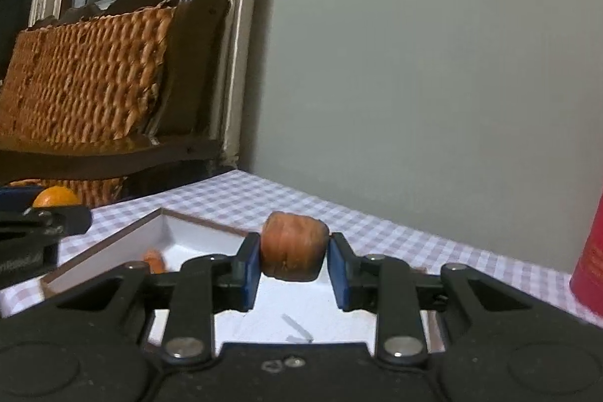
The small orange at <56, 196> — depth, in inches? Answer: Looks like 8 in.
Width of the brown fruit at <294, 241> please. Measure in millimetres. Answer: About 24 mm across.
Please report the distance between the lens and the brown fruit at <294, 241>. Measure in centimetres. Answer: I'd estimate 13 cm.
